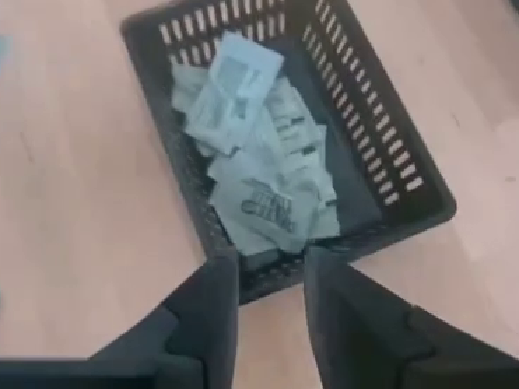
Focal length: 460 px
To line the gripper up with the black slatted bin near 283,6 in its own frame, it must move 0.070 meters up.
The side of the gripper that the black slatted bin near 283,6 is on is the right.
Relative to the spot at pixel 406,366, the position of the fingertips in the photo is higher.
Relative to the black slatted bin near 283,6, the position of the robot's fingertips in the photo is lower.
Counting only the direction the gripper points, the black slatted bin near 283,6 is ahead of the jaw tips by 0.186 meters.
